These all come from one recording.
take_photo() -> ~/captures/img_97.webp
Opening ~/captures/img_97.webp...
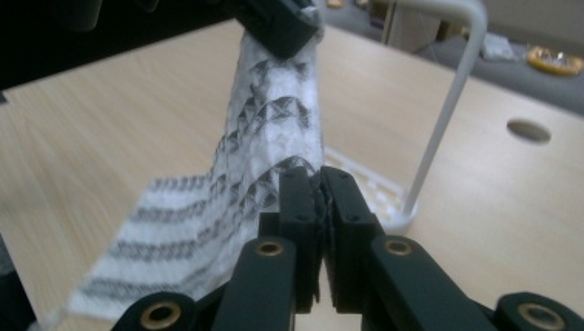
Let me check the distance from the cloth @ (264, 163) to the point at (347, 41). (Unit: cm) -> 56.4
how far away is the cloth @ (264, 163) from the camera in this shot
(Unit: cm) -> 10.5
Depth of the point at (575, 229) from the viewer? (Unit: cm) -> 31.2
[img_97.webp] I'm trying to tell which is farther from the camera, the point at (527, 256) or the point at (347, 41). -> point at (347, 41)
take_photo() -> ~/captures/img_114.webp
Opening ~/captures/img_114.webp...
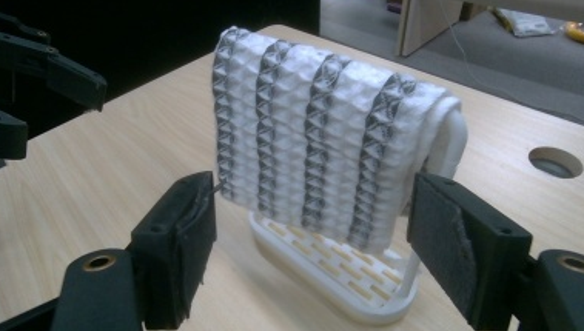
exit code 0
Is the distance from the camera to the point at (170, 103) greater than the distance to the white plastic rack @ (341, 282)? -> Yes.
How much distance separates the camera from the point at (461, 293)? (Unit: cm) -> 7.7
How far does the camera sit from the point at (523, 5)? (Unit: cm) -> 130.7
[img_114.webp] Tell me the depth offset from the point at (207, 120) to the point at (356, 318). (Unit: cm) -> -21.4
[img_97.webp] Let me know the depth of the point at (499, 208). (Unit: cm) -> 32.9
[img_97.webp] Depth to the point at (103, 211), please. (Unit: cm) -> 30.9
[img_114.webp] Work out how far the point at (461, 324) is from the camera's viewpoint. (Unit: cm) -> 26.0
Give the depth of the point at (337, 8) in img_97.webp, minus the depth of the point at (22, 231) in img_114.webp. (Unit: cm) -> 213.2
